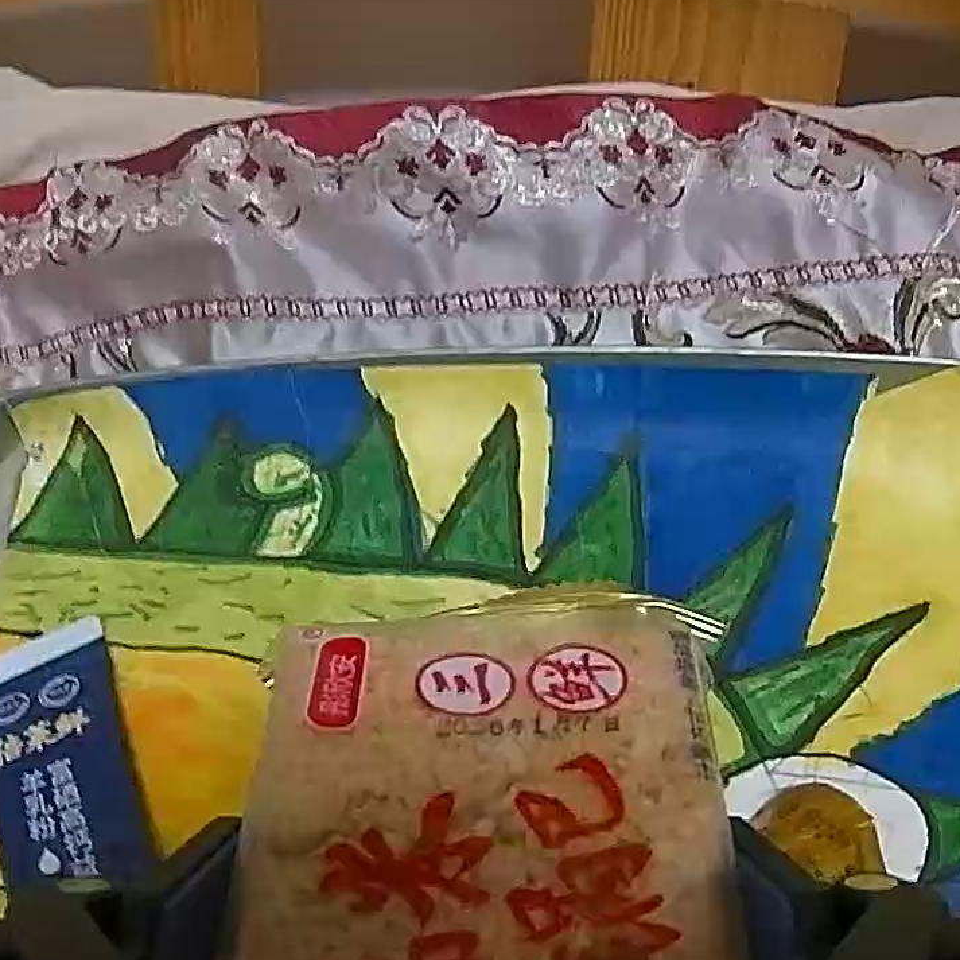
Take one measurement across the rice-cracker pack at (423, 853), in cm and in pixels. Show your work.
Actual size ≈ 6.9 cm
Opposite edges: (236, 856), (733, 850)
Size in the image = √((733 − 236)² + (856 − 850)²) = 497 px
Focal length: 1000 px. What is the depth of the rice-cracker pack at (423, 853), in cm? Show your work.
Depth = focal length × actual size ÷ size in the image = 1000 × 6.9 ÷ 497 = 13.9 cm
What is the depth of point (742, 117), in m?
0.33
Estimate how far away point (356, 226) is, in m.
0.33
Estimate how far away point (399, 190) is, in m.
0.33
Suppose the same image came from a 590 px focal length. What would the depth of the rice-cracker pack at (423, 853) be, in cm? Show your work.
Depth = focal length × actual size ÷ size in the image = 590 × 6.9 ÷ 497 = 8.2 cm
